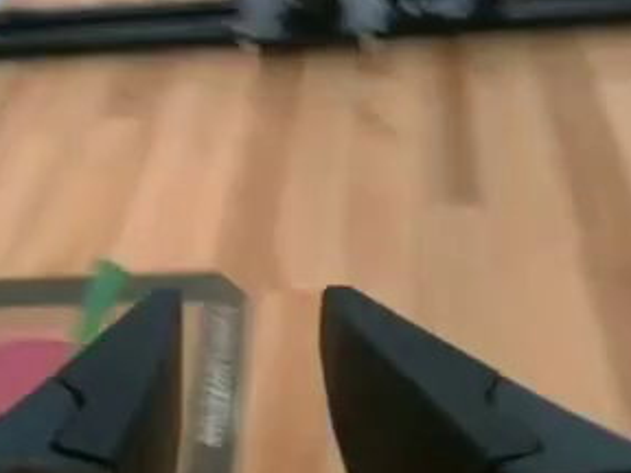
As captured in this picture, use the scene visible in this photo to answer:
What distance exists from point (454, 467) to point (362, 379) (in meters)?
0.023

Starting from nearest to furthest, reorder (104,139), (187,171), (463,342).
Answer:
(463,342) < (187,171) < (104,139)

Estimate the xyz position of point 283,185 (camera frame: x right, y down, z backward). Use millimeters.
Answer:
(-25, -37, -515)

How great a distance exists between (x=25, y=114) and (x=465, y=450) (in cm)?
62.4

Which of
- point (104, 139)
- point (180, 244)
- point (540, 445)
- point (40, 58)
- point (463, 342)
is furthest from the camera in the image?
point (40, 58)

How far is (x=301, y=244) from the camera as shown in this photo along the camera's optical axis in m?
0.472

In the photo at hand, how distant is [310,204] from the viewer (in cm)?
49.8

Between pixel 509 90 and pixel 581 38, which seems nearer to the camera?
pixel 509 90

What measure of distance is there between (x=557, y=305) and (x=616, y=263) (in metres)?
0.050

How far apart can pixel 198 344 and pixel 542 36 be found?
0.414 meters

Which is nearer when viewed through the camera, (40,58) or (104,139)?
(104,139)

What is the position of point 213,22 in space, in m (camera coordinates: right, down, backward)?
(-0.100, -0.209, -0.677)

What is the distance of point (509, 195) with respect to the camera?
19.45 inches

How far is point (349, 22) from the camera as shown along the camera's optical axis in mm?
635

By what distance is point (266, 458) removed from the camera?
364 mm

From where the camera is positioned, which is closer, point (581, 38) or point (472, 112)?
point (472, 112)

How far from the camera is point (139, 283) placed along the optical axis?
1.486 ft

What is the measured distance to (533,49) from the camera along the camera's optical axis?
622 mm

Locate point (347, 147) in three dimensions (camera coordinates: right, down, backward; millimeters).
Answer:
(22, -67, -542)

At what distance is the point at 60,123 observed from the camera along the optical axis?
0.594 metres

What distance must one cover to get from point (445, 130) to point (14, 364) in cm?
35.7

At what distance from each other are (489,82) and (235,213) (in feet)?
0.790

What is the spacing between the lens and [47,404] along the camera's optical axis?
0.216ft
